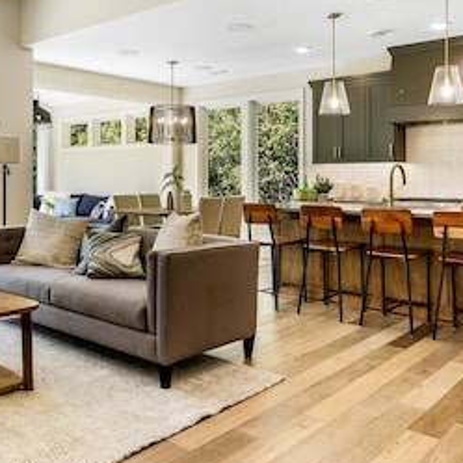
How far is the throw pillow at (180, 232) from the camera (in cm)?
366.1
